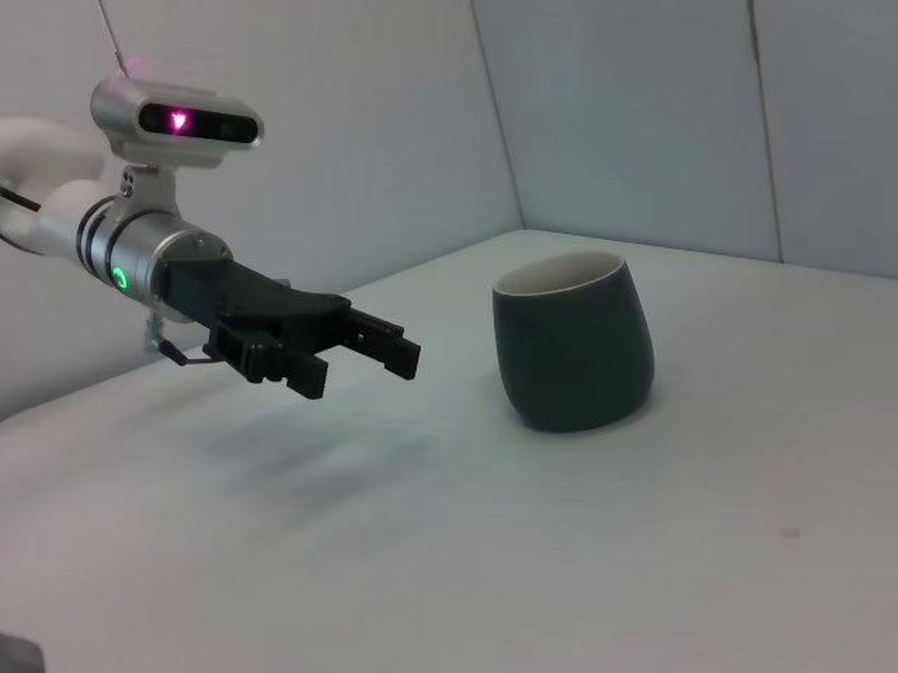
What width must the gripper clear to close on the cup at (571, 330), in inches?
=> 3.5 in.
